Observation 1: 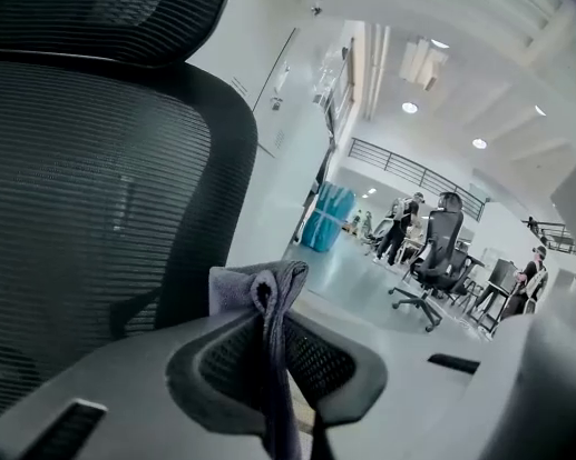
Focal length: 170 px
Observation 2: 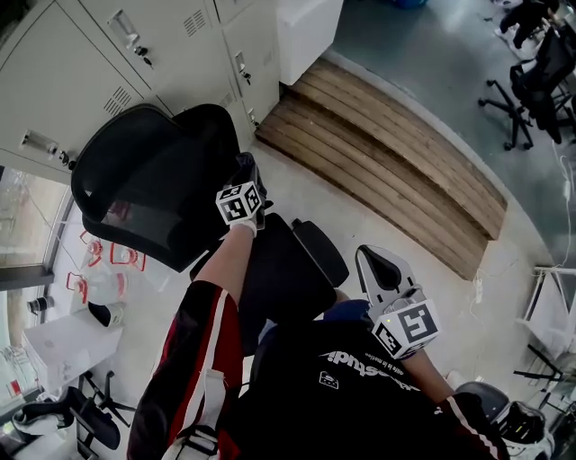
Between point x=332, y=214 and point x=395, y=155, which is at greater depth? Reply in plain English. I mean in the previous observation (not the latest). Farther: point x=395, y=155
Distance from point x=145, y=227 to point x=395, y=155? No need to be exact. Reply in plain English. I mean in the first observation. Roughly 7.9 m in a straight line.
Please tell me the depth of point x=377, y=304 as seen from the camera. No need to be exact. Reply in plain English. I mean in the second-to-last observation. About 1.5 m.
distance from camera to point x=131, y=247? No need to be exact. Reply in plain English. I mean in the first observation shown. Its depth is about 0.1 m.
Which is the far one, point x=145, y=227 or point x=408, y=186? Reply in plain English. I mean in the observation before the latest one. That's point x=408, y=186.
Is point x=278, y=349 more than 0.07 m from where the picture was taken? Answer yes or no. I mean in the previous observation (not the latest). Yes
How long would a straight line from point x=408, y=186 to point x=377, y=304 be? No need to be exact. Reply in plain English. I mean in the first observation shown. 6.5 m
